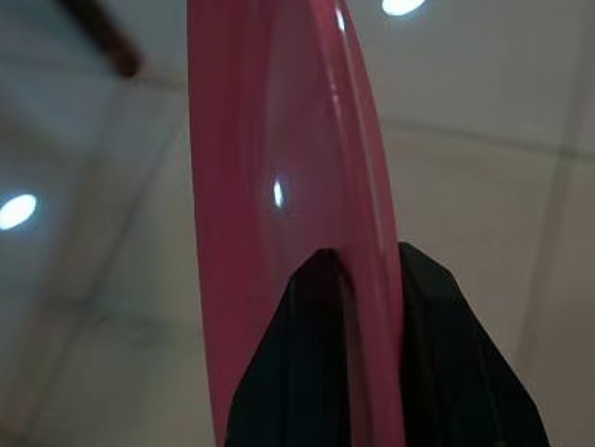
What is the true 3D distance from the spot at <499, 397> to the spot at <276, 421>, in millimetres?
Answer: 26 mm
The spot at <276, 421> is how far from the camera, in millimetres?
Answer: 71 mm
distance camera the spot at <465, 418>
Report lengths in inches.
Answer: 2.7 in
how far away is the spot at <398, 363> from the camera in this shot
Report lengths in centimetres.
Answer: 7.5 cm
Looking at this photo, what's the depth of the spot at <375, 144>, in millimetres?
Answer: 76 mm
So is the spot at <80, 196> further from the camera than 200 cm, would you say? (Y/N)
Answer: N
